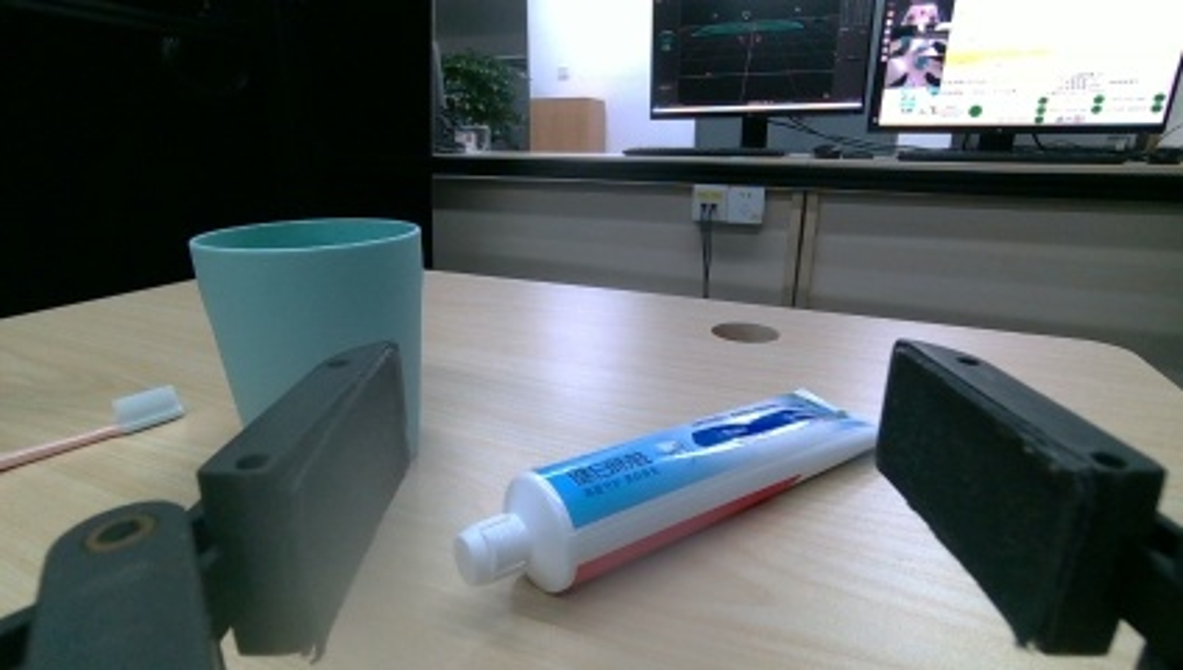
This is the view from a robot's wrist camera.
- Is a leftward move in the image the correct choice for getting from the cup to the tube?
- no
- Suppose the robot picks up the tube, then the cup. Which way does its hand move between the picks, left or right?
- left
- If the photo is rotated 90 degrees clockwise, which ends up farther left: the tube or the cup?
- the tube
